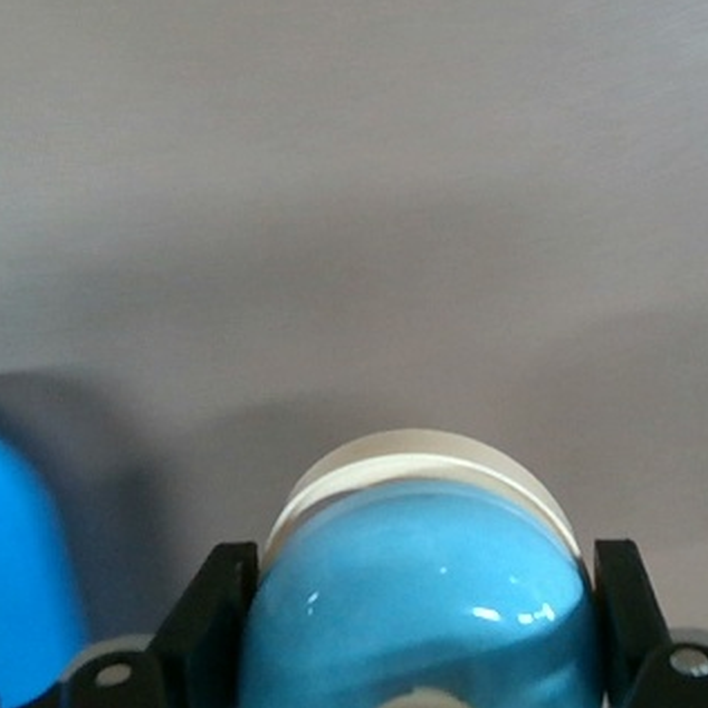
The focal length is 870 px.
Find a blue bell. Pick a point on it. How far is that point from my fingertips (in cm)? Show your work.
Where the fingertips would meet: at (423, 577), depth ≈ 16.4 cm
Blue bell: at (421, 628), depth ≈ 12.0 cm
Forward = object depth - fingertip depth = 12.0 - 16.4 = -4.4 cm
Right of the fingertips ≈ 0.2 cm
Down from the fingertips ≈ -0.9 cm
Straight-line distance = √(forward² + right² + down²) = √((-4.4)² + 0.2² + (-0.9)²) = 4.5 cm
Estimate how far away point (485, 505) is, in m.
0.134
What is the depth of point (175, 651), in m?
0.119
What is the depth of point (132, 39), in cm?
23.0
